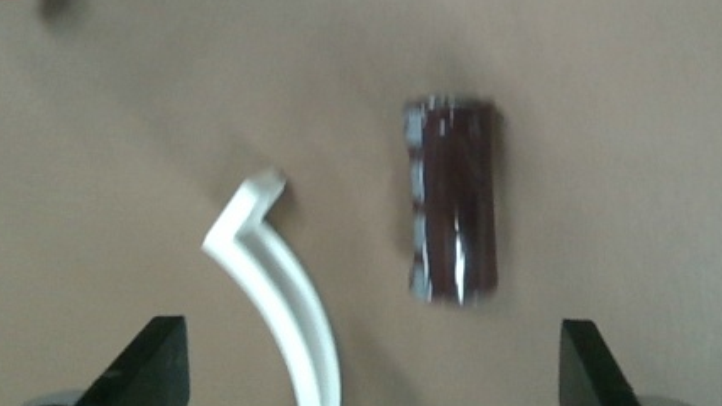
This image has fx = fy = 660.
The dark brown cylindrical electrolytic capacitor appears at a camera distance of 199 mm.
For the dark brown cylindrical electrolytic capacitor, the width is 25 mm.
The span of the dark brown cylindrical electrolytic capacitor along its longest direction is 63 mm.
